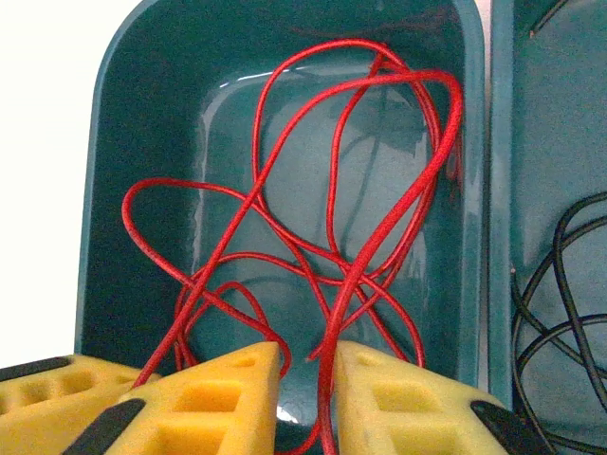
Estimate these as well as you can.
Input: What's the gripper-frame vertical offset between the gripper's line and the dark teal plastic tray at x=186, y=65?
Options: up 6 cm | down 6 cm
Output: up 6 cm
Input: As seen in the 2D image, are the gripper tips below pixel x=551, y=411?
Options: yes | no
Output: no
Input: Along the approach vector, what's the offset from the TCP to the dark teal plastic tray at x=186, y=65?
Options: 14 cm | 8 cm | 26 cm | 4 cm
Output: 14 cm
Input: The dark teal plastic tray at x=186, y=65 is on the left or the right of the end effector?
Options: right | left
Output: left
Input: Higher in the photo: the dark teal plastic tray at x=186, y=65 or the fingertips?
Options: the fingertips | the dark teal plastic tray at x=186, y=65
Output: the dark teal plastic tray at x=186, y=65
